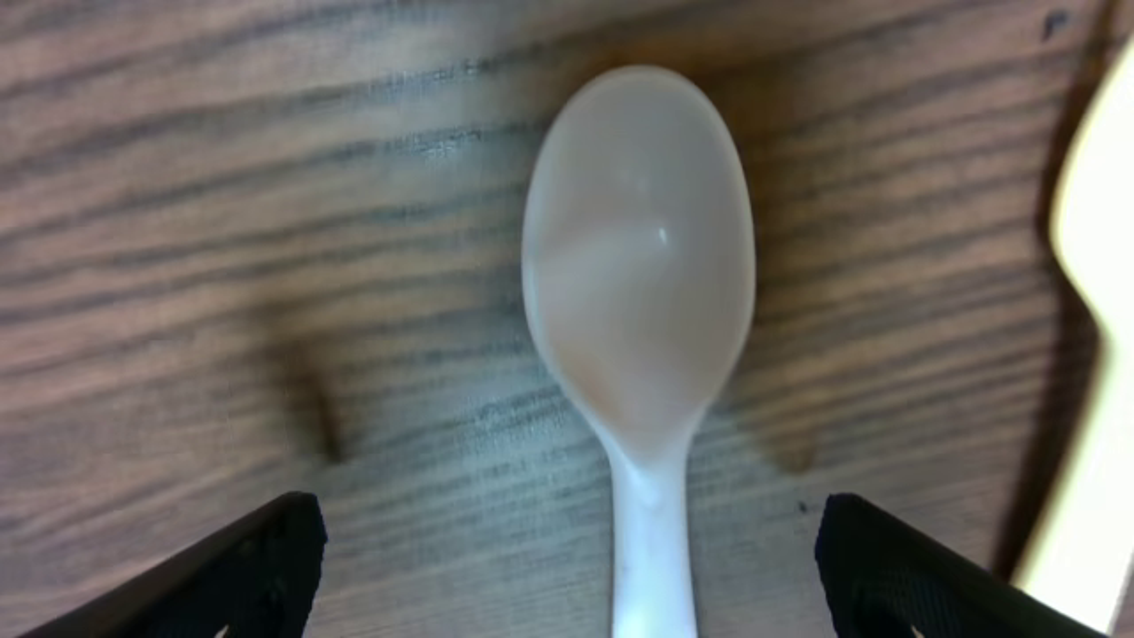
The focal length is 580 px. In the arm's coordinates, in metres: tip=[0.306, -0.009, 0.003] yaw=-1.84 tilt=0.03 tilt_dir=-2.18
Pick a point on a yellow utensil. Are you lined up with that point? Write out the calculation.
Yellow utensil: pixel (1072, 569)
Spot straight below the gripper: (559, 476)
Error right in the image: about 0.095 m
Error up in the image: about -0.015 m
Image right, in the arm's axes = (cos(yaw), sin(yaw)) = (cos(-1.84), sin(-1.84)) = (-0.266, -0.964)
Image up, in the arm's axes = (-sin(yaw), cos(yaw)) = (0.964, -0.266)
Move = error right * image right + error up * image up = 0.095 * (-0.266, -0.964) + (-0.015) * (0.964, -0.266) = (-0.040, -0.088) m
Target = tip + move = (0.306, -0.009) + (-0.040, -0.088) = (0.266, -0.097) m
Distance to move = sqrt((-0.040)^2 + (-0.088)^2) = 0.097 m
Lined up (within 0.02 m)? 0.097 >= 0.02, so no
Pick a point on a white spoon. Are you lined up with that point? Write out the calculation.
White spoon: pixel (640, 250)
Spot straight below the gripper: (559, 476)
Error right in the image: about 0.011 m
Error up in the image: about 0.046 m
Image right, in the arm's axes = (cos(yaw), sin(yaw)) = (cos(-1.84), sin(-1.84)) = (-0.266, -0.964)
Image up, in the arm's axes = (-sin(yaw), cos(yaw)) = (0.964, -0.266)
Move = error right * image right + error up * image up = 0.011 * (-0.266, -0.964) + 0.046 * (0.964, -0.266) = (0.041, -0.023) m
Target = tip + move = (0.306, -0.009) + (0.041, -0.023) = (0.347, -0.032) m
Distance to move = sqrt(0.041^2 + (-0.023)^2) = 0.047 m
Lined up (within 0.02 m)? 0.047 >= 0.02, so no
